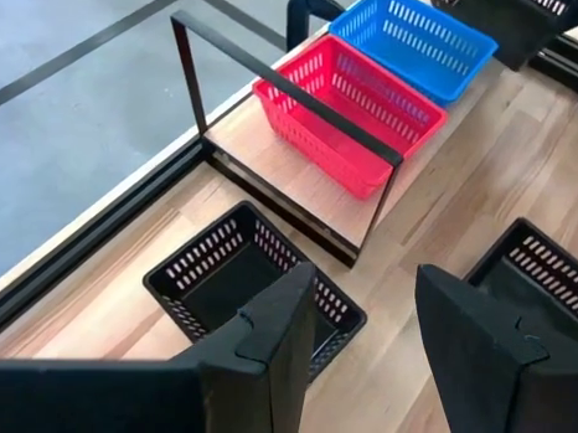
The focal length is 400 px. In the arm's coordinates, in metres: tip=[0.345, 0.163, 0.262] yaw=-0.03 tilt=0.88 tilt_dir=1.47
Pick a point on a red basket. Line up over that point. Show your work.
Red basket: pixel (337, 75)
Going straight down, the gripper lands at: (322, 396)
Error right in the image ≈ 0.007 m
Error up in the image ≈ 0.315 m
Image right, in the arm's axes = (cos(yaw), sin(yaw)) = (cos(-0.03), sin(-0.03)) = (1.000, -0.030)
Image up, in the arm's axes = (-sin(yaw), cos(yaw)) = (0.030, 1.000)
Move = error right × image right + error up × image up = 0.007 × (1.000, -0.030) + 0.315 × (0.030, 1.000) = (0.016, 0.315) m
Target = tip + move = (0.345, 0.163) + (0.016, 0.315) = (0.361, 0.478) m
Length of the move = √(0.016² + 0.315²) = 0.315 m
Lined up already (within 0.02 m)? 0.315 ≥ 0.02, so no
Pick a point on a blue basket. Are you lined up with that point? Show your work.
Blue basket: pixel (431, 49)
Going straight down, the gripper lands at: (322, 396)
Error right in the image ≈ 0.119 m
Error up in the image ≈ 0.375 m
Image right, in the arm's axes = (cos(yaw), sin(yaw)) = (cos(-0.03), sin(-0.03)) = (1.000, -0.030)
Image up, in the arm's axes = (-sin(yaw), cos(yaw)) = (0.030, 1.000)
Move = error right × image right + error up × image up = 0.119 × (1.000, -0.030) + 0.375 × (0.030, 1.000) = (0.130, 0.371) m
Target = tip + move = (0.345, 0.163) + (0.130, 0.371) = (0.475, 0.534) m
Length of the move = √(0.130² + 0.371²) = 0.393 m
Lined up (within 0.02 m)? 0.393 ≥ 0.02, so no
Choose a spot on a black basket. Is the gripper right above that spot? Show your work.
Black basket: pixel (238, 254)
Going straight down, the gripper lands at: (322, 396)
Error right in the image ≈ -0.087 m
Error up in the image ≈ 0.128 m
Image right, in the arm's axes = (cos(yaw), sin(yaw)) = (cos(-0.03), sin(-0.03)) = (1.000, -0.030)
Image up, in the arm's axes = (-sin(yaw), cos(yaw)) = (0.030, 1.000)
Move = error right × image right + error up × image up = -0.087 × (1.000, -0.030) + 0.128 × (0.030, 1.000) = (-0.083, 0.131) m
Target = tip + move = (0.345, 0.163) + (-0.083, 0.131) = (0.262, 0.294) m
Length of the move = √((-0.083)² + 0.131²) = 0.155 m
Lined up (within 0.02 m)? 0.155 ≥ 0.02, so no
